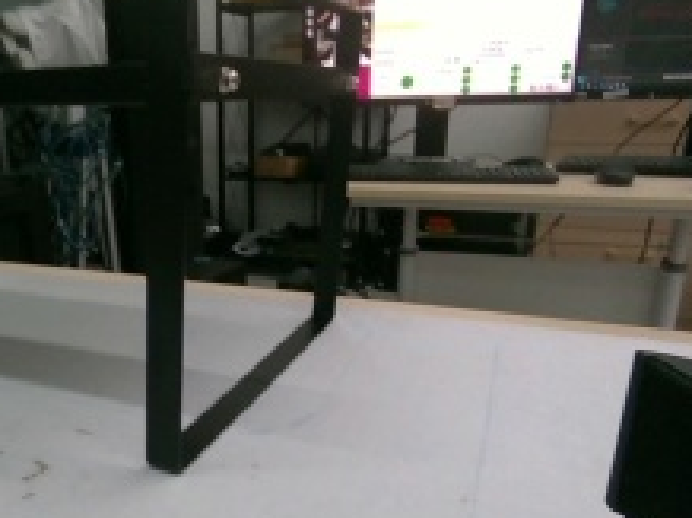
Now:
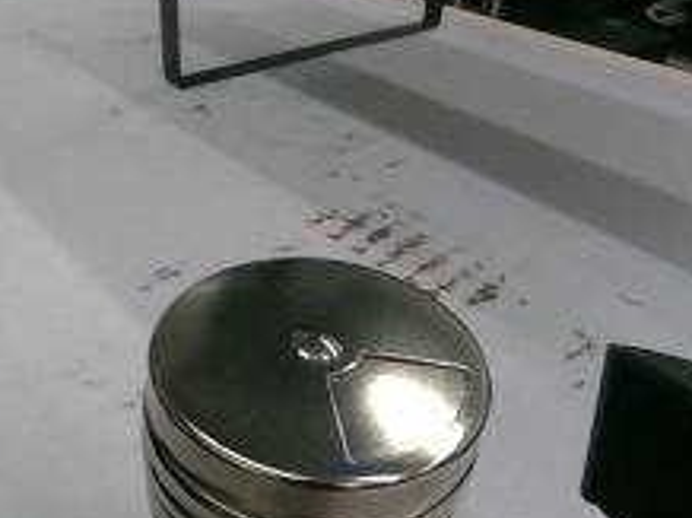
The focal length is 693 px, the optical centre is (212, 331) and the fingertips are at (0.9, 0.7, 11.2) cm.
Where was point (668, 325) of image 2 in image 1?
[107, 441]
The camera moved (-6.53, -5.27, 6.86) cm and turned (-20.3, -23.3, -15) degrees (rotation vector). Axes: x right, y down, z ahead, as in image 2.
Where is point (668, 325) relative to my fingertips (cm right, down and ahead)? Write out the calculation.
In image 1: (107, 441)
Lens distortion: small
Corrected for the turn = (107, 441) rotated by (20.3, 23.3, 15) degrees = (401, 198)
Parallax in x = 401 − 668 = -267 px
Pixels from centre = 401 − 212 = 189 px
Depth = (focal length × move right − pixels from centre × move ahead) ÷ parallax = (693 × (-6.53) − 189 × 6.86) ÷ (-267) = (-4525.29 − 1296.54) ÷ (-267) = -5821.83 ÷ (-267) = 21.8 cm
Right of the camera ≈ 14.5 cm
Down from the camera ≈ -0.2 cm
Offset = (right, down, depth) − fingertips = (14.5, -0.2, 21.8) − (0.9, 0.7, 11.2) = (13.6, -0.9, 10.6) cm
Between the fingers? no
